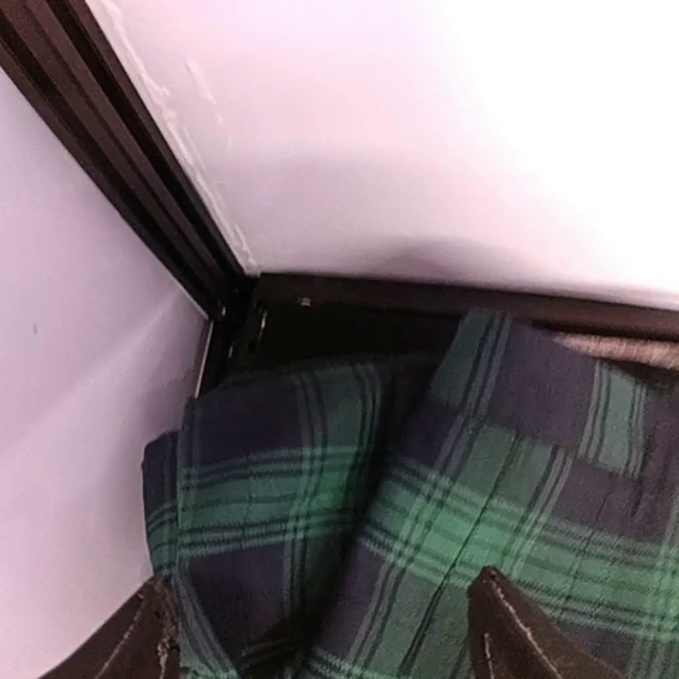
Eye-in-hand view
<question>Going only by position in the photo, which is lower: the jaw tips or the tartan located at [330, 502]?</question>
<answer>the jaw tips</answer>
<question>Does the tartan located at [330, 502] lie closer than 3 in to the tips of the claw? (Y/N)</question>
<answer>N</answer>
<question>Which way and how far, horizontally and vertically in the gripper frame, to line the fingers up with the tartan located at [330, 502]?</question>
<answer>right 0.2 in, down 1.8 in</answer>
